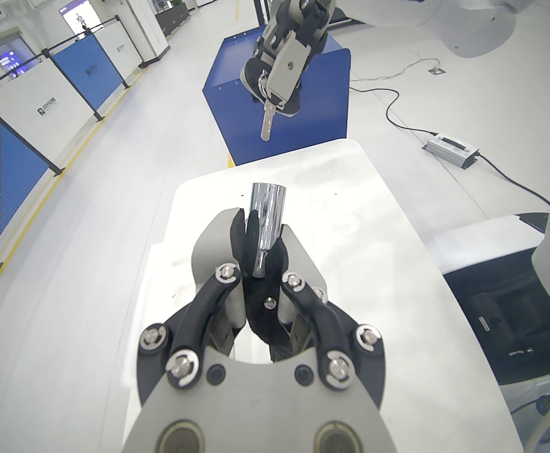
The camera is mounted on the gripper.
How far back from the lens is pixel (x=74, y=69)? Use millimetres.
2965 millimetres
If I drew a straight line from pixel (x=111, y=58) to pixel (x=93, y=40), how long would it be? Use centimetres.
47.4 centimetres
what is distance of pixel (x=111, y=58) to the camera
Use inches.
149.6 inches
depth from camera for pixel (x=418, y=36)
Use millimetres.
2288 millimetres
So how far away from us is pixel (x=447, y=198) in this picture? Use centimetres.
109.7 centimetres
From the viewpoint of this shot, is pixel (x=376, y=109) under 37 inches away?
no
